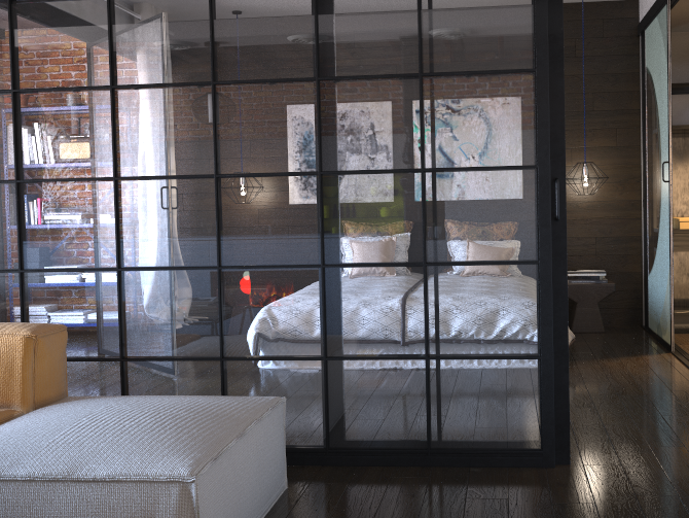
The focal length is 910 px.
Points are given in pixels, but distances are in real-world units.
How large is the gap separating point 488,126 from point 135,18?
59.6 inches

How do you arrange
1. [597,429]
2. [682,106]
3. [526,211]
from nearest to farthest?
[526,211] < [597,429] < [682,106]

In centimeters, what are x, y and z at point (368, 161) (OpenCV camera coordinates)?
(10, -39, 365)

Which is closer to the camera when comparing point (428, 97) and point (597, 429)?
point (428, 97)

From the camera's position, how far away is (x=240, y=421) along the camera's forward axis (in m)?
3.02

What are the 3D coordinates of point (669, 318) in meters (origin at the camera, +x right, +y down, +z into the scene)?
(2.27, 0.42, 6.25)

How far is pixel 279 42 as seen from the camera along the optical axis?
12.1 ft

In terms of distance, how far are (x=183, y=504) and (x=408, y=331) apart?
143 cm

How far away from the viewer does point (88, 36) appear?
3.82m

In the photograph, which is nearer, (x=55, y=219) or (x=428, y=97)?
(x=428, y=97)

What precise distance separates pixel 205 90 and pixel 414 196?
3.15ft

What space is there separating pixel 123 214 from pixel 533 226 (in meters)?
1.68

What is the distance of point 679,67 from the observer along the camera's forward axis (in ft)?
24.3

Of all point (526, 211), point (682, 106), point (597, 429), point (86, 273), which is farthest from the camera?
point (682, 106)

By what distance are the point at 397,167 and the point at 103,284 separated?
4.34ft

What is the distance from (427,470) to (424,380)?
1.15ft

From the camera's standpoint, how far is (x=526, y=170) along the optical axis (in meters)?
3.54

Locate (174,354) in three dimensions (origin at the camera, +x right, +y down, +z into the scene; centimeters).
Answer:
(-70, 40, 384)

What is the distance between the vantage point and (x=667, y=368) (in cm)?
561

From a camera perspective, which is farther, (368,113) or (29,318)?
(29,318)

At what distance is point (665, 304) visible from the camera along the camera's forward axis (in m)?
6.40

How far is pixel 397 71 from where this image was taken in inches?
142

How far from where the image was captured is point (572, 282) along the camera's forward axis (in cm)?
729
